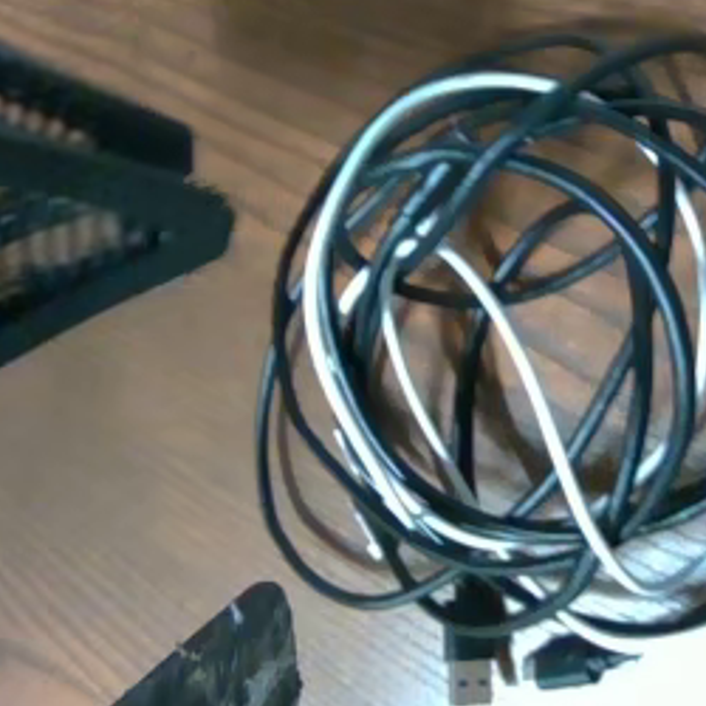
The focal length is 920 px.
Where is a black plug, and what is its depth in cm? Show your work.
Location: (571, 659)
Opposite edges: (526, 662), (628, 662)
Size in the image = 628 - 526 = 102 px
True size ≈ 2.8 cm
Distance from the camera = focal length · true size / size in the image = 920 · 2.8 / 102 = 25.3 cm
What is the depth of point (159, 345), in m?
0.35
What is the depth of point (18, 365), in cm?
39.4
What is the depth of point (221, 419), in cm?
33.1
